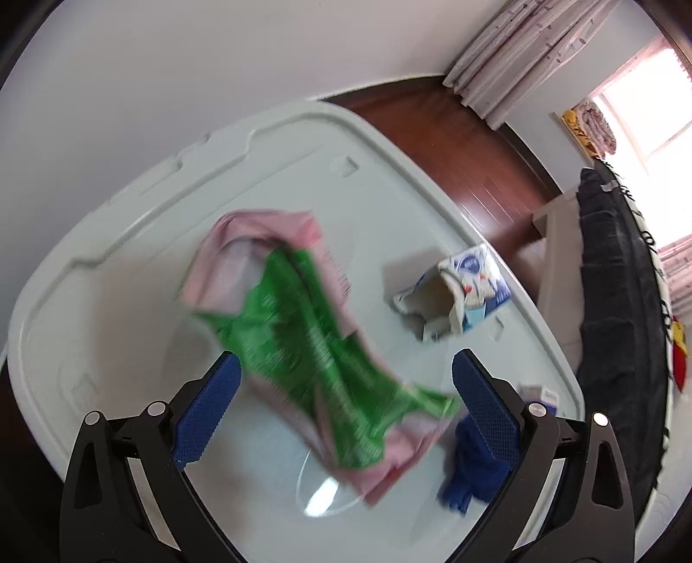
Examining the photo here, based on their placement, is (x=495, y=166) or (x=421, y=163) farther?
(x=495, y=166)

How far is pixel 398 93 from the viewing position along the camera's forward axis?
3.478ft

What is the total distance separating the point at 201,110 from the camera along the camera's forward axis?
1.296 ft

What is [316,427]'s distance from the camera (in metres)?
0.132

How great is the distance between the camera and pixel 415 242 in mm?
240

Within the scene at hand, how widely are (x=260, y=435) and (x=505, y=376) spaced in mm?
240

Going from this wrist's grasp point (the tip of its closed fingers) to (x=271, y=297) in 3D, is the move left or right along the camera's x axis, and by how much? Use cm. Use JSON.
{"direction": "left", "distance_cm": 3.8}

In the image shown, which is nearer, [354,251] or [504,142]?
[354,251]

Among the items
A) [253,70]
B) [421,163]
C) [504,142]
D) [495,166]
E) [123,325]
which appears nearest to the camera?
[123,325]

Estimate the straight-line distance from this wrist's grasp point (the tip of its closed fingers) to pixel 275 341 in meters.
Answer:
0.041

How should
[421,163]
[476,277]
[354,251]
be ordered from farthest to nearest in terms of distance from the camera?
[421,163] > [354,251] > [476,277]

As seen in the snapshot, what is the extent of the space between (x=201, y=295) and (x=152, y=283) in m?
0.078

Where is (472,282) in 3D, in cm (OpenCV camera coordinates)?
(9.1, 0.0, 18.0)

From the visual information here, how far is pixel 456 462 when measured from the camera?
0.180 meters

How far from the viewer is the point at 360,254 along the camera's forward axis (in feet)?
0.697

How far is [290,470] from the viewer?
0.140 meters

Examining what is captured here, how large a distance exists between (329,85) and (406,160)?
0.634m

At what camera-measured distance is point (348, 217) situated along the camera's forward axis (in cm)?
22.0

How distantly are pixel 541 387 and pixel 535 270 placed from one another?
105.4 cm

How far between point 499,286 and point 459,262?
4.7cm

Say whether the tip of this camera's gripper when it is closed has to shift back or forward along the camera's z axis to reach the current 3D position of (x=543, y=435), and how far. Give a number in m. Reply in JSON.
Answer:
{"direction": "back", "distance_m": 0.079}

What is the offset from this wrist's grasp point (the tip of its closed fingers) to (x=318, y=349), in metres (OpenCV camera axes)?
(-0.013, -0.004, -0.011)

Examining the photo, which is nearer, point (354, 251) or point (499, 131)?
point (354, 251)

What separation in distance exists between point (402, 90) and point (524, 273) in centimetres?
104.2

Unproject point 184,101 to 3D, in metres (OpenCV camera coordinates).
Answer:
(-0.303, -0.333, 0.336)

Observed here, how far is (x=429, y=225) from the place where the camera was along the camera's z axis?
254 millimetres

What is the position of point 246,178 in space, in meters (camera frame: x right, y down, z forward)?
(-0.083, -0.085, 0.196)
